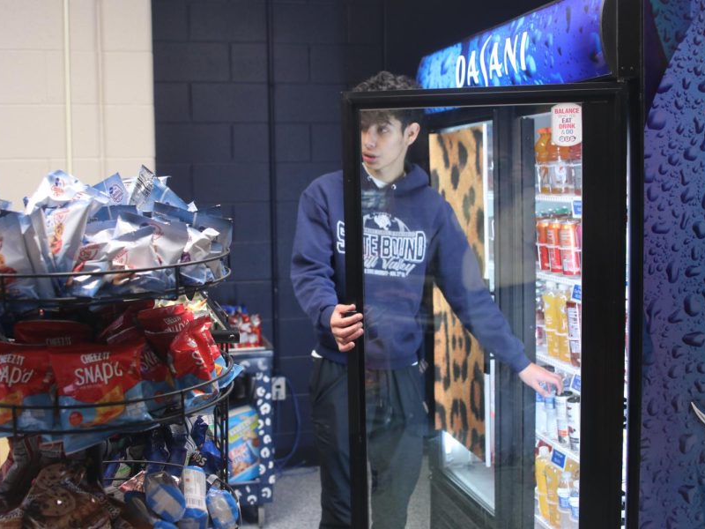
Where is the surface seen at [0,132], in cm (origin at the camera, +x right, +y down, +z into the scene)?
(-154, -58, 384)

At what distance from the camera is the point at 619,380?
2.55 meters

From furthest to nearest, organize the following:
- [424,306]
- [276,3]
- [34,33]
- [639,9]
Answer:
1. [276,3]
2. [34,33]
3. [424,306]
4. [639,9]

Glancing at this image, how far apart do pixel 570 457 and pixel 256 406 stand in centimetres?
164

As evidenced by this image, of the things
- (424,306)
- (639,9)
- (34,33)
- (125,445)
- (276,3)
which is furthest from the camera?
(276,3)

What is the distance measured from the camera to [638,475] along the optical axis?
2.54m

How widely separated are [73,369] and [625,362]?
1889 millimetres

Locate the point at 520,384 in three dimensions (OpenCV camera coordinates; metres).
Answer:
(0.59, 0.43, 3.10)

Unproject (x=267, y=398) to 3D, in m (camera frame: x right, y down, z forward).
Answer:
(-0.41, 0.65, 4.26)

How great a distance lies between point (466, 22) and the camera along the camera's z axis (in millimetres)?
5025

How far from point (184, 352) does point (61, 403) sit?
0.18 metres

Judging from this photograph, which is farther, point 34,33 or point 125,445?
point 34,33

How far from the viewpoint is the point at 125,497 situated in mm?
1331

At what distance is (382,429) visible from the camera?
2.97 m

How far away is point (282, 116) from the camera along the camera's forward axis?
15.9ft

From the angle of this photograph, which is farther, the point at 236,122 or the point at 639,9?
the point at 236,122

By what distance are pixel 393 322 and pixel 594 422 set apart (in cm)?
71

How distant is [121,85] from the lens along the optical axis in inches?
155

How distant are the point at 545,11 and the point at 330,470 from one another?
1.81 metres

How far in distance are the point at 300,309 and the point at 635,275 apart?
2.70 metres

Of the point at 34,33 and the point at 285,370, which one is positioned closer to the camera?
the point at 34,33

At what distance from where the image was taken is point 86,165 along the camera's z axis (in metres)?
3.91

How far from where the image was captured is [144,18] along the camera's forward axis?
12.9ft
